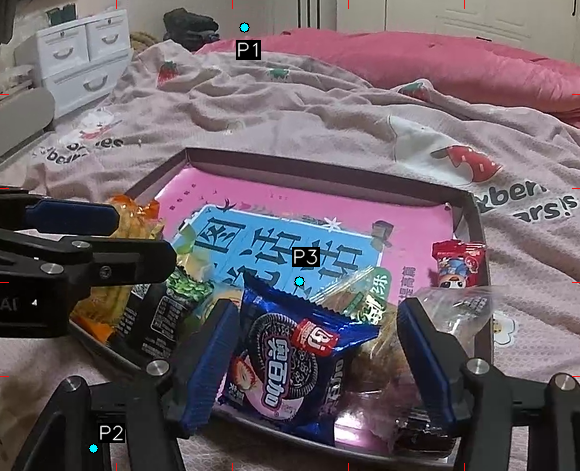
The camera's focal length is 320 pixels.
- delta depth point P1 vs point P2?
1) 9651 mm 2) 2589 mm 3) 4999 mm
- 2)
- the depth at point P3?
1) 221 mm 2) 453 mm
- 1)
